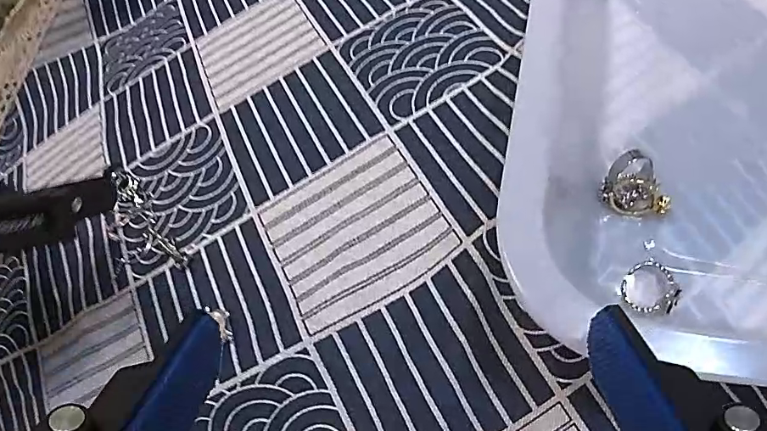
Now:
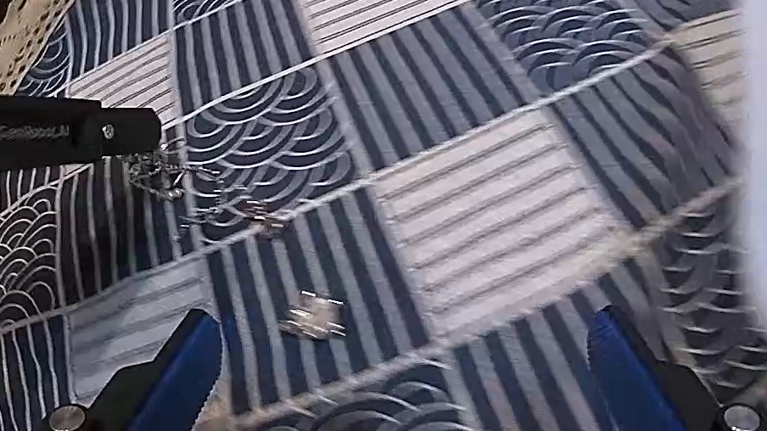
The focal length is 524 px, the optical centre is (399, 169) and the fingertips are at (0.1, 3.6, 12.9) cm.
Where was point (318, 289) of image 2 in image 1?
[217, 306]
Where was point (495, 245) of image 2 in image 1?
[353, 256]
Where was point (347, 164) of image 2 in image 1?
[238, 201]
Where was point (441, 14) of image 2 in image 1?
[316, 59]
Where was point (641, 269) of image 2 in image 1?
[477, 263]
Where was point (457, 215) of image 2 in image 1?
[323, 234]
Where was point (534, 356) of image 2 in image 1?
[386, 344]
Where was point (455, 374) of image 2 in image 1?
[323, 364]
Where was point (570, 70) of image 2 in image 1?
[425, 93]
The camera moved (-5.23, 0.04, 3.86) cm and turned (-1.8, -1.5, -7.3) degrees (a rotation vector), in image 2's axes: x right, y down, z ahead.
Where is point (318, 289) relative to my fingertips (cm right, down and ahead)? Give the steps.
Match in image 1: (217, 306)
Lens distortion: too large to triangulate
Depth ≈ 18.3 cm
Right of the camera = (x - centre x) · depth / focal length = (318 - 399) · 18.3 / 524 = -2.8 cm
Down from the camera = (y - centre y) · depth / focal length = (289 - 169) · 18.3 / 524 = 4.2 cm
Offset = (right, down, depth) - fingertips = (-2.8, 4.2, 18.3) - (0.1, 3.6, 12.9) = (-2.9, 0.6, 5.4) cm
Would closing now pinch that exact spot? no
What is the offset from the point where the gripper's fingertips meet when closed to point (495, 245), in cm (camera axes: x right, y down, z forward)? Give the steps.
Match in image 1: (353, 256)
Lens distortion: small
With the camera's turn undone = (353, 256) rotated by (1.8, 1.5, 7.3) degrees = (357, 233)
Disparity in x = 357 - 495 = -138 px
Pixels from centre = 357 - 399 = -42 px
Depth = (focal length · move right - pixels from centre · move ahead) / disparity = (524 · (-5.23) - (-42) · 3.86) / (-138) = (-2740.52 - (-162.12)) / (-138) = -2578.4 / (-138) = 18.7 cm
Right of the camera = (x - centre x) · depth / focal length = (495 - 399) · 18.7 / 524 = 3.4 cm
Down from the camera = (y - centre y) · depth / focal length = (245 - 169) · 18.7 / 524 = 2.7 cm
Offset = (right, down, depth) - fingertips = (3.4, 2.7, 18.7) - (0.1, 3.6, 12.9) = (3.3, -0.9, 5.8) cm
Would closing now pinch that exact spot? no
